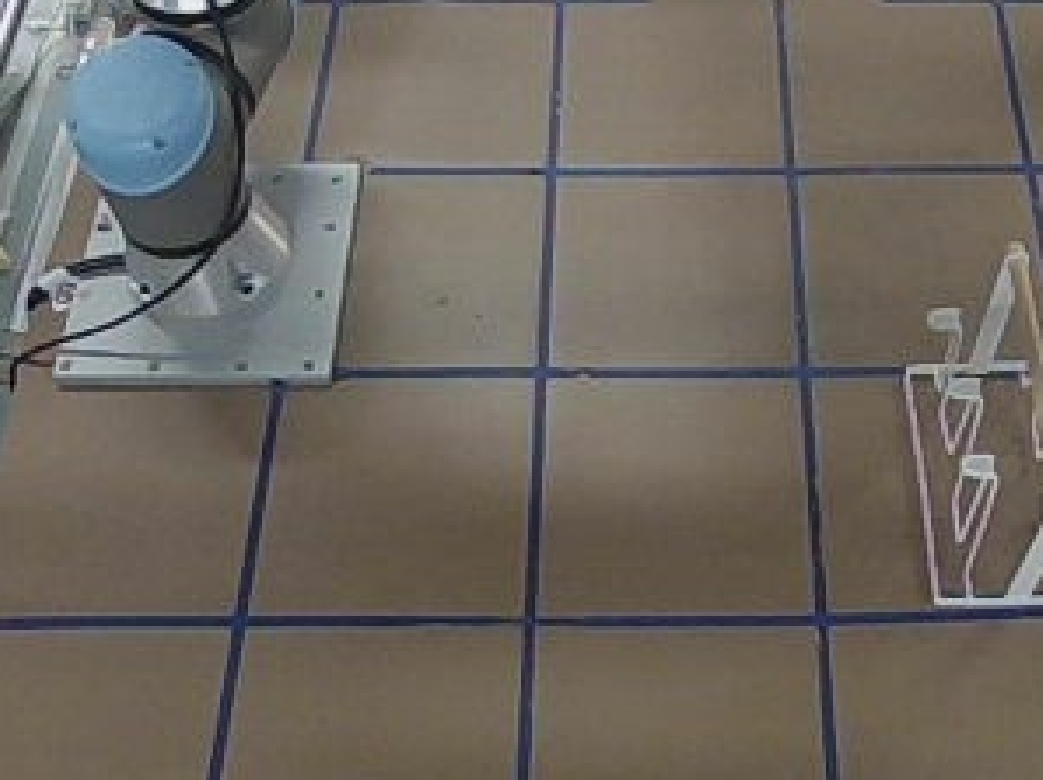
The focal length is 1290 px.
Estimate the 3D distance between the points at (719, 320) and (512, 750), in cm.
44.1
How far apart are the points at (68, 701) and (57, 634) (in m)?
0.060
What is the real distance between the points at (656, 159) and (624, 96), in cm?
9.1
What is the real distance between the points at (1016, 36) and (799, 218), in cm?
35.1
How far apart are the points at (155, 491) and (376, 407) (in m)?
0.201
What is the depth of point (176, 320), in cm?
118.6
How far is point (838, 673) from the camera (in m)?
1.036
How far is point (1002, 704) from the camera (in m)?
1.023
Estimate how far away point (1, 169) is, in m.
2.324
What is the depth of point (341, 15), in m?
1.402
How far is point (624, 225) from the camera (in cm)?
126.4
